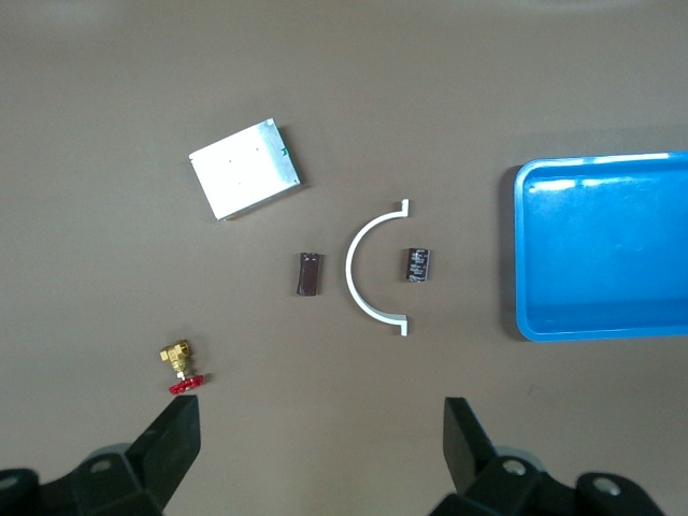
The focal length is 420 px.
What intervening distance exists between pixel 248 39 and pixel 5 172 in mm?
419

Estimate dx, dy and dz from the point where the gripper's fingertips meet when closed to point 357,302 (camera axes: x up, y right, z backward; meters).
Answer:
(0.004, 0.025, -0.448)

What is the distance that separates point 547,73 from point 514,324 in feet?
1.23

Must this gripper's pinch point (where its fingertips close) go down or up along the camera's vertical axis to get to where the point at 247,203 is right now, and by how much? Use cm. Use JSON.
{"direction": "up", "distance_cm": 14.5}

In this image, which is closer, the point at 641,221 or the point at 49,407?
the point at 641,221

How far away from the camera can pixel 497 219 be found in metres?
0.62

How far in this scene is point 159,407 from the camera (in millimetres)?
656

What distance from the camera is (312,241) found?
629 millimetres

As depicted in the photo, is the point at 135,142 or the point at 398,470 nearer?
the point at 135,142

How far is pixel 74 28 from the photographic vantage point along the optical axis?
1.988 ft

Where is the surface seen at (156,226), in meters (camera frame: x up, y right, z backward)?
(0.055, -0.290, -0.630)

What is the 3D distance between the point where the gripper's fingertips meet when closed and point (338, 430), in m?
0.53

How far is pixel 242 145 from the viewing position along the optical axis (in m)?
0.58

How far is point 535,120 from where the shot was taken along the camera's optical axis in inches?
23.96

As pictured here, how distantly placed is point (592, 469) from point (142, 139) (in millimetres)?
864

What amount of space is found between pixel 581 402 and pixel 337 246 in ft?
1.48

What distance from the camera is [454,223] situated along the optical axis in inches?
24.54

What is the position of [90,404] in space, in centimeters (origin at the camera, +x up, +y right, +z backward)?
(-22.6, -40.8, -65.6)

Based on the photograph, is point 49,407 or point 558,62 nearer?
point 558,62

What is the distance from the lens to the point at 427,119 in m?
0.61

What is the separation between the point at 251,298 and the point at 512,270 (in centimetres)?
39.9

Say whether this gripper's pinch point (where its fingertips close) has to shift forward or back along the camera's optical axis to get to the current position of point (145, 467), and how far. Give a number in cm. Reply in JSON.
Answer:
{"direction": "back", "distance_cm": 5.0}

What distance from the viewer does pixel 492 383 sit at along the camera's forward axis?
2.115ft

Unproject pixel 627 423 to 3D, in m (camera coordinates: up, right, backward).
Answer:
(-0.251, 0.439, -0.647)

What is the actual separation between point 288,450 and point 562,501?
62.8 cm
